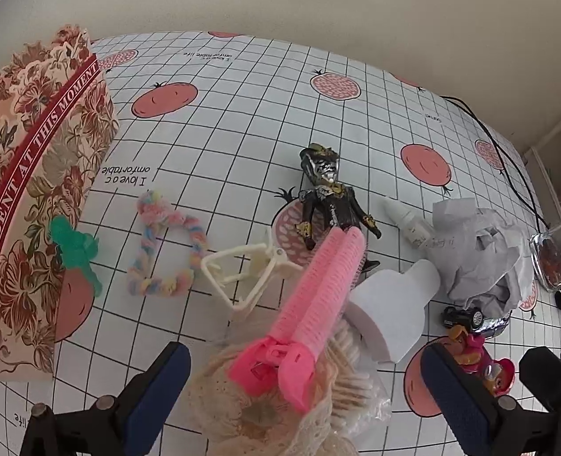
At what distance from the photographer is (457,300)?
0.166 meters

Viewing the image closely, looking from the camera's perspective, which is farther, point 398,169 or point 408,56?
point 408,56

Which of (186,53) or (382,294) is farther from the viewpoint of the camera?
(186,53)

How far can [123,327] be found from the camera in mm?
147

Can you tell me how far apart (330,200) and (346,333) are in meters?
0.087

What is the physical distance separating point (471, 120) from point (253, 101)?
1.198 feet

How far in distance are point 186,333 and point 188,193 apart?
0.104 meters

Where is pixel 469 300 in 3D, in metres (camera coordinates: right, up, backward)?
(0.133, -0.047, -0.154)

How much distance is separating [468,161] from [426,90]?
0.156m

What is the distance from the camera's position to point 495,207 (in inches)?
10.36

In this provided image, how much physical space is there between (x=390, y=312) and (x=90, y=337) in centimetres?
19.8

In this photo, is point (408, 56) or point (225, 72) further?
point (408, 56)

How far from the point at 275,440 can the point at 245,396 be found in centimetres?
2.6

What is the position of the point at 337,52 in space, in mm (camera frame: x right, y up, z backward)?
(92, 320, -410)

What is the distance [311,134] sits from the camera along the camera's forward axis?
252 mm

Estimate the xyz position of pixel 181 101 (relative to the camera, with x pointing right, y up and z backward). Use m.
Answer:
(-0.105, 0.136, -0.253)

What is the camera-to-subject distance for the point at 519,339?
0.183 metres

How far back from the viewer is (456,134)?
1.050ft

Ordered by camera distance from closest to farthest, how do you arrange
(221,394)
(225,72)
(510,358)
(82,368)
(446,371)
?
(446,371)
(221,394)
(82,368)
(510,358)
(225,72)

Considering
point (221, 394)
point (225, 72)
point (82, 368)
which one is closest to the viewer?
point (221, 394)

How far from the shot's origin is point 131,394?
0.215 ft

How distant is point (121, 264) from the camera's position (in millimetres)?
166

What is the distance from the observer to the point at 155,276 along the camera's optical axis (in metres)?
0.167
